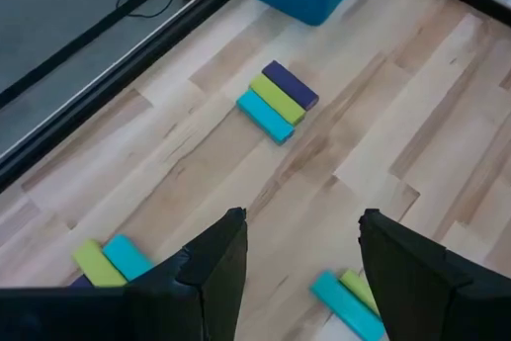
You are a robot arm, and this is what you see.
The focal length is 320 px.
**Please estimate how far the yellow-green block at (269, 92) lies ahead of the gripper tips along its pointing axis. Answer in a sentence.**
The yellow-green block at (269, 92) lies ahead of the gripper tips, along the gripper axis, by 30 cm.

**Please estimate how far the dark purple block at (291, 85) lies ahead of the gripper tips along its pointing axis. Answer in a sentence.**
The dark purple block at (291, 85) lies ahead of the gripper tips, along the gripper axis, by 30 cm.

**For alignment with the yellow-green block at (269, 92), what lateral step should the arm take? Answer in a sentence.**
Measured left/right from the fingertips, the yellow-green block at (269, 92) sits 2 cm left.

